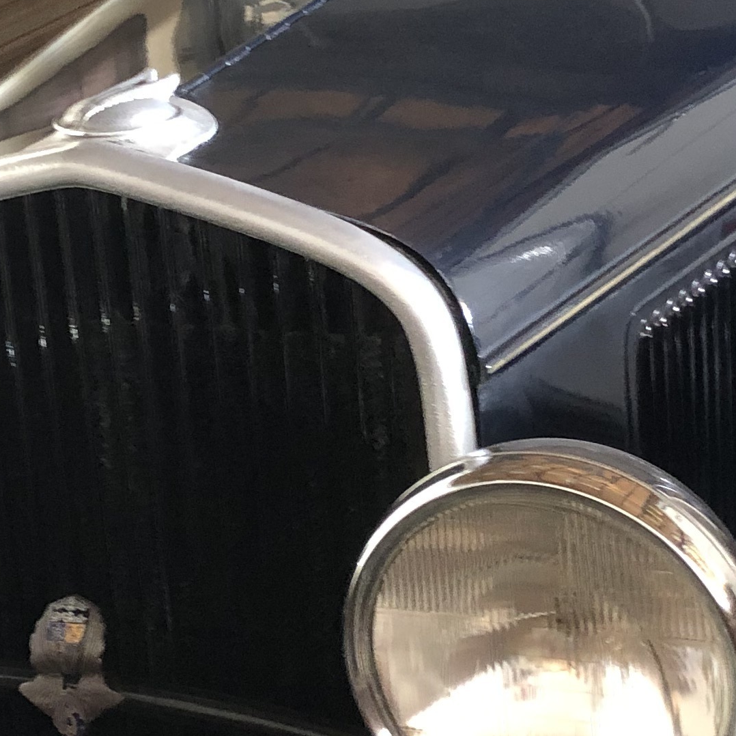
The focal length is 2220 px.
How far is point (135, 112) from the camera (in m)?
1.534
